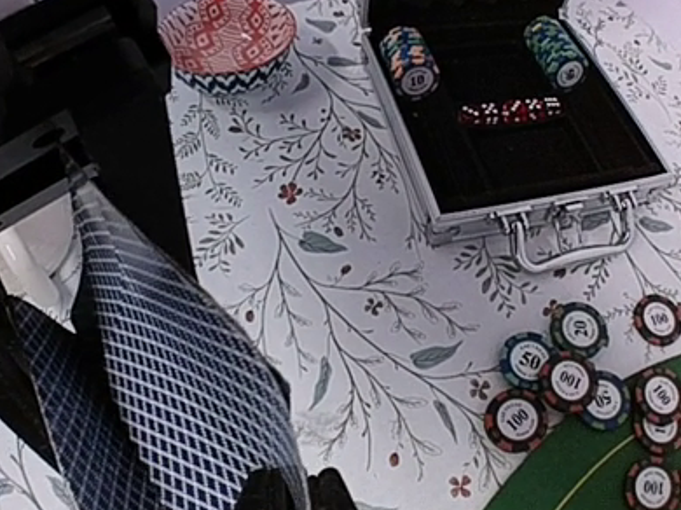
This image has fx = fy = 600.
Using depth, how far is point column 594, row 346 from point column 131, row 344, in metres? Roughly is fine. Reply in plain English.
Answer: Going straight from point column 594, row 346 to point column 131, row 344 covers 0.33 m.
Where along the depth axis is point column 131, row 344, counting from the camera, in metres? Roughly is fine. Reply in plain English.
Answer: In camera coordinates, point column 131, row 344 has a depth of 0.12 m.
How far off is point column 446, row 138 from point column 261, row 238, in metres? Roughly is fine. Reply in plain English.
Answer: Measured in 3D, the distance from point column 261, row 238 to point column 446, row 138 is 0.16 m.
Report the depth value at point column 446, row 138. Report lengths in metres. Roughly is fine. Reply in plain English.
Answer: Measured from the camera, point column 446, row 138 is 0.45 m away.
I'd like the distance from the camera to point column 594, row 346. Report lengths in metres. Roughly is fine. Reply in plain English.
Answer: The estimated depth of point column 594, row 346 from the camera is 0.37 m.
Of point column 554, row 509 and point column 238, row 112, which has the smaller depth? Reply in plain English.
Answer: Comparing point column 554, row 509 and point column 238, row 112, the smaller distance from the camera belongs to point column 554, row 509.
